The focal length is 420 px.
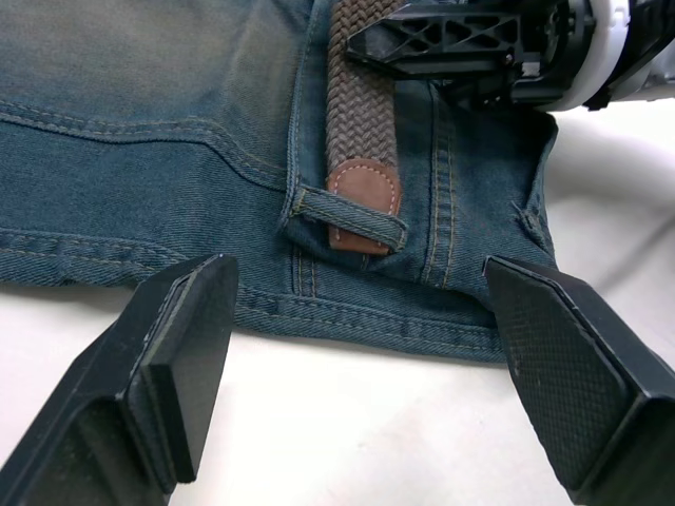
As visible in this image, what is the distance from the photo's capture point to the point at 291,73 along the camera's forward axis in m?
0.20

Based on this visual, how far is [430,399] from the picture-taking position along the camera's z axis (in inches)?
5.68

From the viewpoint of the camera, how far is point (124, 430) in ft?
0.19

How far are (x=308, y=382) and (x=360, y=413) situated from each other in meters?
0.02

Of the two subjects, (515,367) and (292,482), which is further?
(292,482)

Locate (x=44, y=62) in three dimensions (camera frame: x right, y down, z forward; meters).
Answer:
(-0.120, -0.078, 0.169)

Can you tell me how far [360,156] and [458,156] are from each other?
57 mm

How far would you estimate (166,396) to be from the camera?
6.0cm

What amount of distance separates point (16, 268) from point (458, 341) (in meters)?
0.14

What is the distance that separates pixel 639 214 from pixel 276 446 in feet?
0.75

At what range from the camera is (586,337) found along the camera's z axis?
0.209 ft

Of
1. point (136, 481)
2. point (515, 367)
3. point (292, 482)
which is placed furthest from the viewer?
point (292, 482)

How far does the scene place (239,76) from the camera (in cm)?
18.3

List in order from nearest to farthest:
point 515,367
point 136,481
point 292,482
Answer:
point 136,481 < point 515,367 < point 292,482

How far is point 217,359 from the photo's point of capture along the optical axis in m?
0.09

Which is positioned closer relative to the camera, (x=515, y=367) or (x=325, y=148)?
(x=515, y=367)

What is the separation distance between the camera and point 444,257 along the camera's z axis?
15.1 centimetres

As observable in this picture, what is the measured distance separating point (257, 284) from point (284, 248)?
0.055 ft

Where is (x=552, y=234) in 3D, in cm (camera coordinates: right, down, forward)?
(11.1, -0.9, 21.1)

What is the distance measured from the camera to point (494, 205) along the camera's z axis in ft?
0.58

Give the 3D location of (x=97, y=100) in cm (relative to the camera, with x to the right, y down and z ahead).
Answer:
(-9.5, -6.1, 16.4)

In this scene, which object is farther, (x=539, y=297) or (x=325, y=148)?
(x=325, y=148)
